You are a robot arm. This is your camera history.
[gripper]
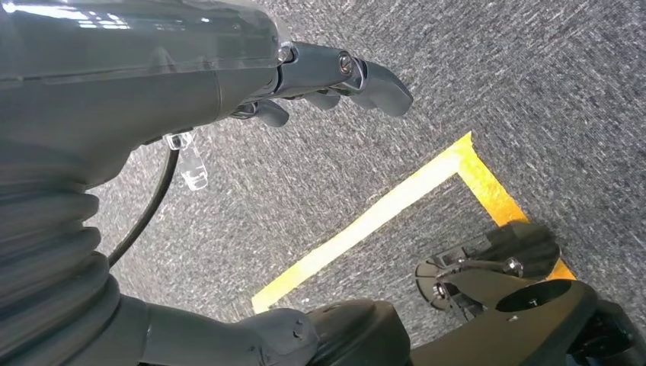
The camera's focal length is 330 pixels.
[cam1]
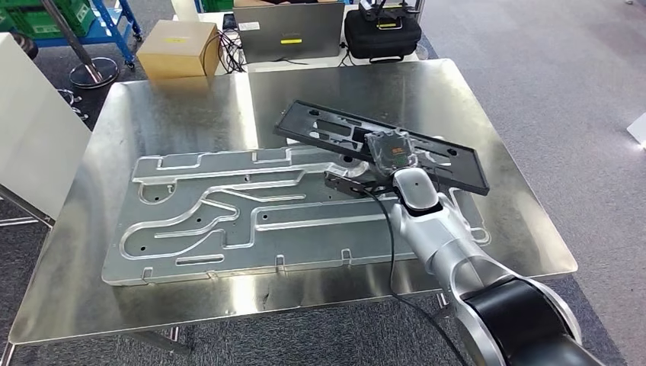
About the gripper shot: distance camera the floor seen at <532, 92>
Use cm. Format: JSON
{"result_cm": 41.2}

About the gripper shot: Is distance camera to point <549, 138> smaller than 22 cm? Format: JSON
{"result": false}

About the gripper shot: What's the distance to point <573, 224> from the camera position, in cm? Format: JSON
{"result_cm": 40.7}

